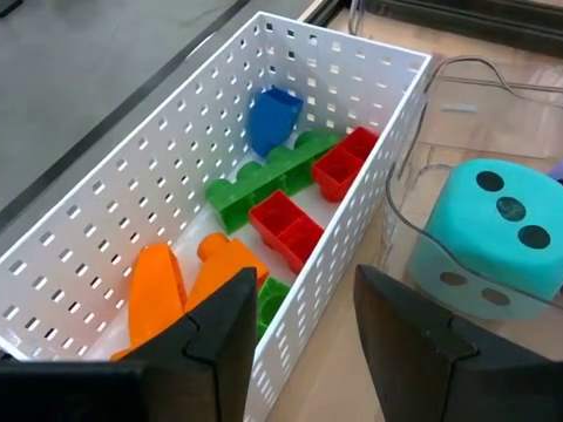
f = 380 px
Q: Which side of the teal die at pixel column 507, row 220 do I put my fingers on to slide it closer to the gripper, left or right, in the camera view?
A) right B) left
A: A) right
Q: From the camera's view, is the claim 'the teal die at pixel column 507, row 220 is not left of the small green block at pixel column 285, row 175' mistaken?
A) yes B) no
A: B) no
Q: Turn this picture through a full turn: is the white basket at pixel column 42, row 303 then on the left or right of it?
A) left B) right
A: A) left
